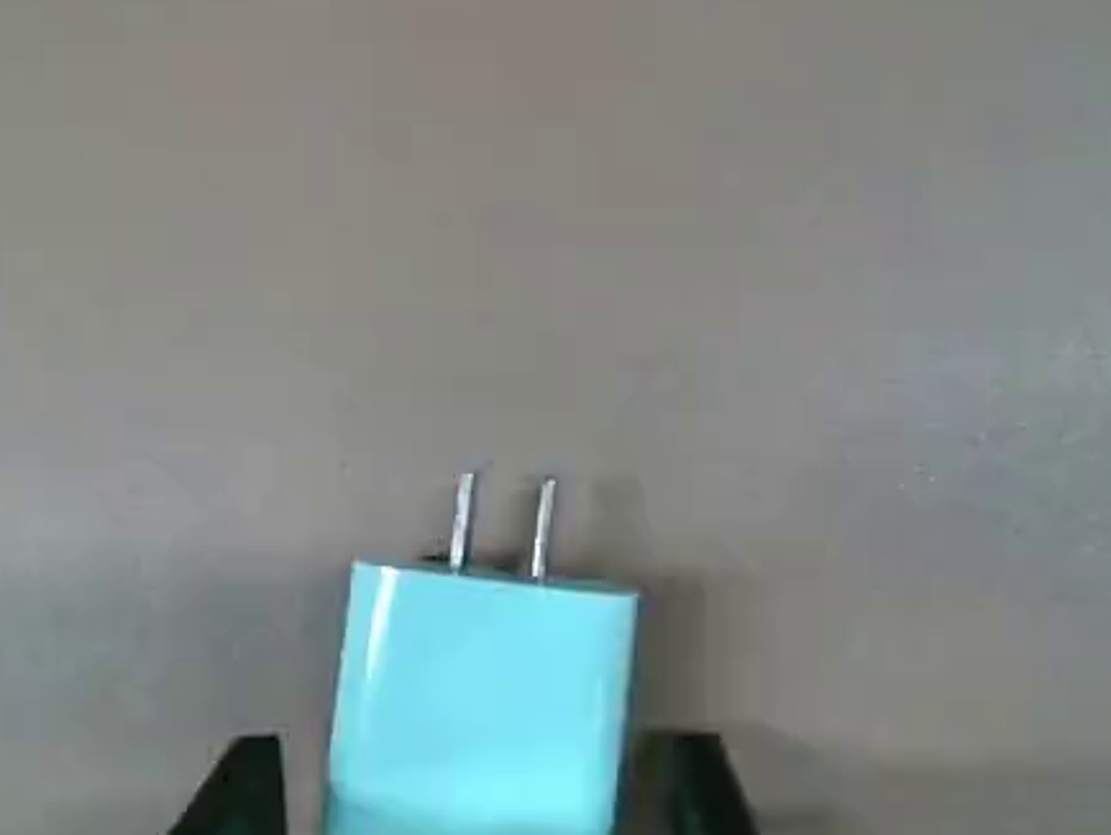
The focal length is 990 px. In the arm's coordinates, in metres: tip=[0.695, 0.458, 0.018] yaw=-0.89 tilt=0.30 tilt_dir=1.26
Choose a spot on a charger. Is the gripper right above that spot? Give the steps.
Charger: at (479, 736)
Going straight down, the gripper lands at: (484, 764)
Offset right in the picture: about 0.004 m
Offset up in the picture: about 0.007 m
Picture right, in the arm's axes = (cos(yaw), sin(yaw)) = (cos(-0.89), sin(-0.89)) = (0.629, -0.777)
Picture up, in the arm's axes = (-sin(yaw), cos(yaw)) = (0.777, 0.629)
Move = offset right * picture right + offset up * picture up = 0.004 * (0.629, -0.777) + 0.007 * (0.777, 0.629) = (0.008, 0.001) m
Target = tip + move = (0.695, 0.458) + (0.008, 0.001) = (0.703, 0.459) m
Distance to move = sqrt(0.008^2 + 0.001^2) = 0.008 m
Lined up (within 0.02 m)? 0.008 < 0.02, so yes
